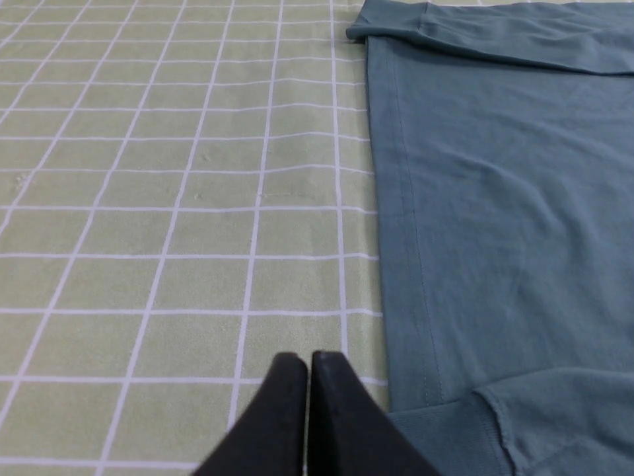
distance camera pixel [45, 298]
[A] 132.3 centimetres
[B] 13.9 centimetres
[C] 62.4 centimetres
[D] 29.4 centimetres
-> [D]
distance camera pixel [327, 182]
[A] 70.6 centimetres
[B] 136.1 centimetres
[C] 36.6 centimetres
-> [C]
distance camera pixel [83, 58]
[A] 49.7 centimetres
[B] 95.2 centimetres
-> [A]
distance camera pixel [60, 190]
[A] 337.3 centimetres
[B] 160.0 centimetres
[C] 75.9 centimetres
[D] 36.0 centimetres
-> [D]
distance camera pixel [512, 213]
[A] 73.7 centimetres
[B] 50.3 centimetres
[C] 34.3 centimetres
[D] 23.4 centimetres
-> [C]
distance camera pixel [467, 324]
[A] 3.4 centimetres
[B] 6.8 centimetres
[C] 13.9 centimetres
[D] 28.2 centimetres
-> [D]
